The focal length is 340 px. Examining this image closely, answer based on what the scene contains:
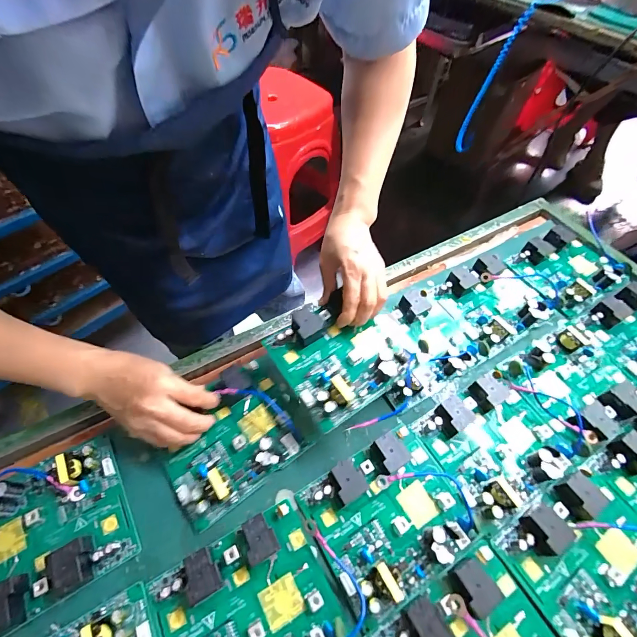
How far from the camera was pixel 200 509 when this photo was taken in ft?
0.945

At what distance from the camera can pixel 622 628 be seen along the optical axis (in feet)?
0.850

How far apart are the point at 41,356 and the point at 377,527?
12.67 inches

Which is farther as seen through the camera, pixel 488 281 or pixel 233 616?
pixel 488 281

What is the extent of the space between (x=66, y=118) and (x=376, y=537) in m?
0.375

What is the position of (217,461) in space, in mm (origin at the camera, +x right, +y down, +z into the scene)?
(-98, 137, 320)

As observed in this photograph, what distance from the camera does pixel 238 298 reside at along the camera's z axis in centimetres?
62.0

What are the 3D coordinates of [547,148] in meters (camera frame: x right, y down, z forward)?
(0.922, -0.685, 1.399)

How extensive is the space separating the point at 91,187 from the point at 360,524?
413 millimetres

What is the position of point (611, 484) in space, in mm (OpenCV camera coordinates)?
(284, 162, 336)

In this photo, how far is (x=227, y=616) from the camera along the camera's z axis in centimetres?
26.2

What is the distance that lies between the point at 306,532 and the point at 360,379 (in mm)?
144

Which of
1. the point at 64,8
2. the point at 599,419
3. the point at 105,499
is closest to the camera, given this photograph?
the point at 64,8

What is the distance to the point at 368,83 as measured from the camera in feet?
1.111

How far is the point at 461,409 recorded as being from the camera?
344 mm

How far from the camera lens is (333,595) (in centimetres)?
27.5

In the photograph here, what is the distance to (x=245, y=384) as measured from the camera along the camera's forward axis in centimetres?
35.1

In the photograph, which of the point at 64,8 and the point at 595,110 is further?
the point at 595,110

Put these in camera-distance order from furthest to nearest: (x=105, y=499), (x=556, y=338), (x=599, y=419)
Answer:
(x=556, y=338) > (x=599, y=419) > (x=105, y=499)

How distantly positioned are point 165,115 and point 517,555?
0.447 metres

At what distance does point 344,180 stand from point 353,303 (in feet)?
0.447

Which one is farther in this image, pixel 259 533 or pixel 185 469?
pixel 185 469

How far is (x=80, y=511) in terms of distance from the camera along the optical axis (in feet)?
0.962
